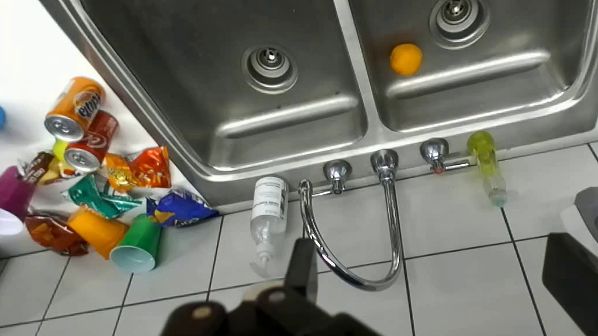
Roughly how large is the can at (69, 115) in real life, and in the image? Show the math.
True span ≈ 11.6 cm
Edges: (57, 138), (91, 79)
Apparent span = √((91 - 57)² + (138 - 79)²) = 68 px
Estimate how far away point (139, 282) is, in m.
0.937
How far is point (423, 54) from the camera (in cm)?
83.3
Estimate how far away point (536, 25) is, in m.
0.791
